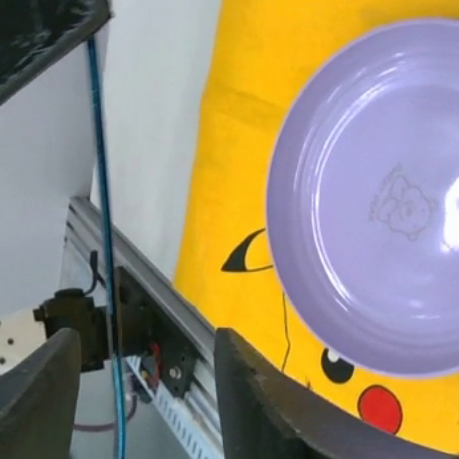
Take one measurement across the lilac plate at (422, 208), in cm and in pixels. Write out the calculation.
Actual span ≈ 18.9 cm
Opposite edges: (424, 20), (424, 376)
Span in pixels = 376 − 20 = 356 px
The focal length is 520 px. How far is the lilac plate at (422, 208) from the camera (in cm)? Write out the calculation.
Distance = focal length × actual span ÷ span in pixels = 520 × 18.9 ÷ 356 = 27.6 cm
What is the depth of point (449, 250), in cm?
28.7
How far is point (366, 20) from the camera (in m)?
0.323
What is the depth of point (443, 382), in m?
0.296
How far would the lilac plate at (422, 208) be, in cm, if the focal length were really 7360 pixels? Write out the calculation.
Distance = focal length × actual span ÷ span in pixels = 7360 × 18.9 ÷ 356 = 390.7 cm
